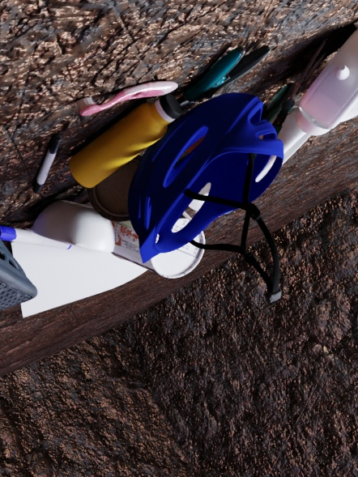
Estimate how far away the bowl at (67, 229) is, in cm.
100.3
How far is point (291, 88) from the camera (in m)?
0.995
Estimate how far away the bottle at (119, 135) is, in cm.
83.0
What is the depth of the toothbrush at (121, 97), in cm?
75.2
